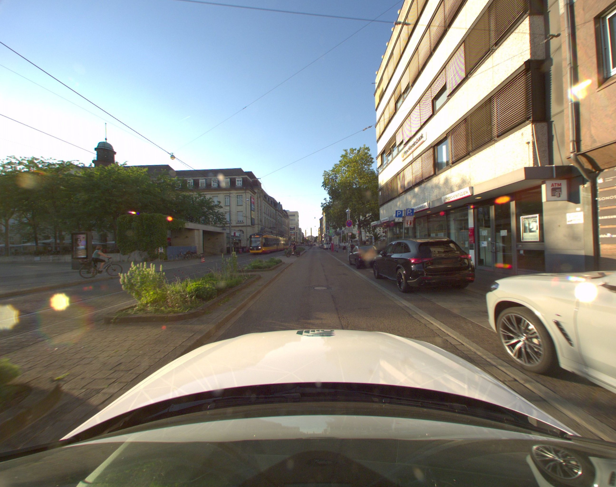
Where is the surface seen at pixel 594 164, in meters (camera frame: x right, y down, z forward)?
(7.18, -1.95, 5.86)

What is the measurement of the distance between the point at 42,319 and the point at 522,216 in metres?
14.0

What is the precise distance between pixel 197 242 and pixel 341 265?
25134 mm

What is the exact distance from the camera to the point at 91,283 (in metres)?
10.6

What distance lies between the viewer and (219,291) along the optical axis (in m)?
6.24

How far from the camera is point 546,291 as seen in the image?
2.42m

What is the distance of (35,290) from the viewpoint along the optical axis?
865 cm

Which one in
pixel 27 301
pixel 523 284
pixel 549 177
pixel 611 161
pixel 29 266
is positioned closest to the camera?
pixel 523 284

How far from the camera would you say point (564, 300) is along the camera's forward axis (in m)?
2.24

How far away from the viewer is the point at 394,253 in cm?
789

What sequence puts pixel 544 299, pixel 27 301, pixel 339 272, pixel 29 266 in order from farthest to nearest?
1. pixel 29 266
2. pixel 339 272
3. pixel 27 301
4. pixel 544 299

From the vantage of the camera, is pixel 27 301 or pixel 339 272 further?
pixel 339 272

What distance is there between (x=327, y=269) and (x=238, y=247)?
131 feet

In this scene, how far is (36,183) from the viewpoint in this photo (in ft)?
83.0

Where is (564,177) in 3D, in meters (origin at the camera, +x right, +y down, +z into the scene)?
(7.13, -1.80, 6.51)

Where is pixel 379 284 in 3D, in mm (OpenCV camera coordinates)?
(2504, 1533, 8542)

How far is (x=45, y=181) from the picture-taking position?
27843mm

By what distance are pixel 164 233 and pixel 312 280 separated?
74.5 ft

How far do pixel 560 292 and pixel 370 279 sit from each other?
7.42 metres

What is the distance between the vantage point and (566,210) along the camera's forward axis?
6648 millimetres

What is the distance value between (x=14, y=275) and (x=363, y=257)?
21.5m

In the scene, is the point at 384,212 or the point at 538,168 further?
the point at 384,212

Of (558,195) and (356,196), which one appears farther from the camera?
(356,196)
